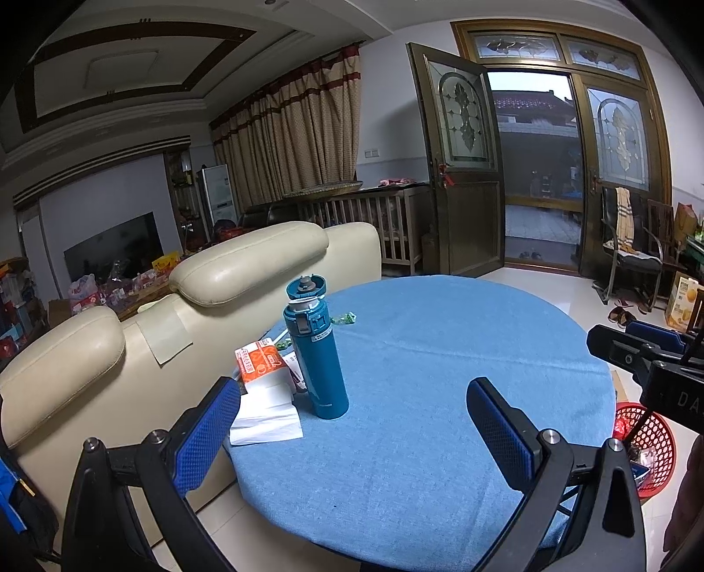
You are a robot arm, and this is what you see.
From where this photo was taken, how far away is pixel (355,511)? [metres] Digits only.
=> 0.29
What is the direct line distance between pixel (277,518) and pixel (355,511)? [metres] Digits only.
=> 0.11
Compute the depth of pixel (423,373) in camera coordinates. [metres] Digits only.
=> 0.53
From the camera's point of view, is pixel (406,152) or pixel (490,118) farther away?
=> pixel (406,152)
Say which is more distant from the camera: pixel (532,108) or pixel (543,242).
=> pixel (543,242)
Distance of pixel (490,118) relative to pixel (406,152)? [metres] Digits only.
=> 0.97
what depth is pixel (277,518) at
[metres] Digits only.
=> 0.28
